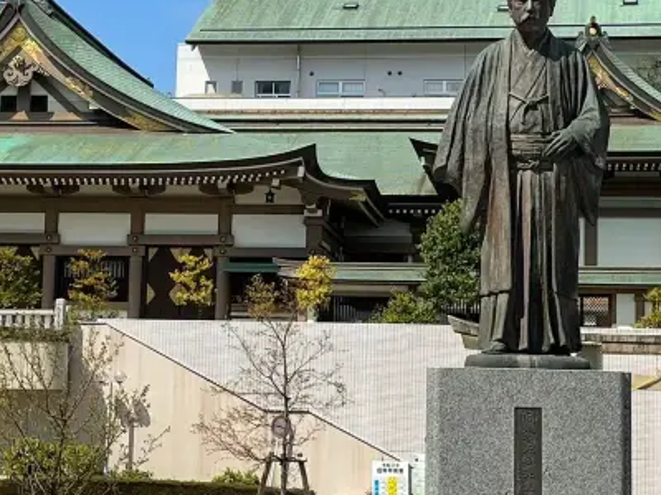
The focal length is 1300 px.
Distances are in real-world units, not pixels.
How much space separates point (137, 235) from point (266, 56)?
2334 cm

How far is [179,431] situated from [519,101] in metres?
16.3

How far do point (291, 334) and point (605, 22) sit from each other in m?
29.1

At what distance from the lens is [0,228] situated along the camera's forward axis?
29.7 meters

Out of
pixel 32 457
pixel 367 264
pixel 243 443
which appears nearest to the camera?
pixel 32 457

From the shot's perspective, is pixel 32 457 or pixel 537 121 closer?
pixel 537 121

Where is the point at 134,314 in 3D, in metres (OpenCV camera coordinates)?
(-4.28, 1.46, 28.36)

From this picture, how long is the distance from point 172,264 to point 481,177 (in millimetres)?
20843

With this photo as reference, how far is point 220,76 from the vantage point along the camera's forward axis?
170 ft

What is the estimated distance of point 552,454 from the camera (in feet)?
30.2

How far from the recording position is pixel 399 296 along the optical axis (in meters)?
26.9

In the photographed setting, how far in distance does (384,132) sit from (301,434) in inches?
557

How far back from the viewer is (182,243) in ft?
95.9

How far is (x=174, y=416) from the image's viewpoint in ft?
82.1

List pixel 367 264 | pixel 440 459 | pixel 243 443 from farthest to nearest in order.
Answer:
pixel 367 264
pixel 243 443
pixel 440 459

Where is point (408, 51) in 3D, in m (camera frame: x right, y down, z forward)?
(3.00, -7.51, 50.00)

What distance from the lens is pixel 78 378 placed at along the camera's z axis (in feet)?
83.9

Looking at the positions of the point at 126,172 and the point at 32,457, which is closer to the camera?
the point at 32,457

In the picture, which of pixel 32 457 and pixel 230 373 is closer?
pixel 32 457

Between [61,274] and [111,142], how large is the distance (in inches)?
128

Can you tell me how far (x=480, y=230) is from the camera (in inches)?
398

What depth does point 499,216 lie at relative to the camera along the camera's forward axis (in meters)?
9.80

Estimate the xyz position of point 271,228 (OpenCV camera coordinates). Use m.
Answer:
(-1.31, -0.43, 29.02)
